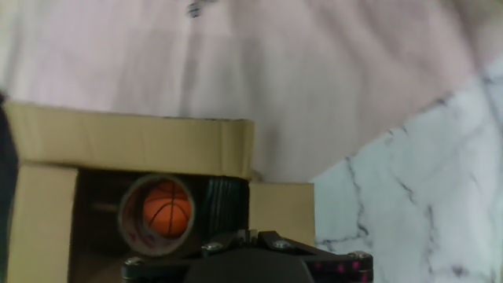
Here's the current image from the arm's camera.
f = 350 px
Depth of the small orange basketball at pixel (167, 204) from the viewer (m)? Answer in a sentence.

The distance from the camera to the small orange basketball at pixel (167, 204) is 0.387 m.

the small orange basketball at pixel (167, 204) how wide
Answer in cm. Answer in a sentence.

A gripper closing on the small orange basketball at pixel (167, 204) needs an opening of about 5.5 cm.

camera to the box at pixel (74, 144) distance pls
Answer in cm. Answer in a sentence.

The box at pixel (74, 144) is at a depth of 29.5 cm.

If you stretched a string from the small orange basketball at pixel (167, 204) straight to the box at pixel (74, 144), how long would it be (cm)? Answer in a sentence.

Taking depth into account, the small orange basketball at pixel (167, 204) and the box at pixel (74, 144) are 12.6 cm apart.

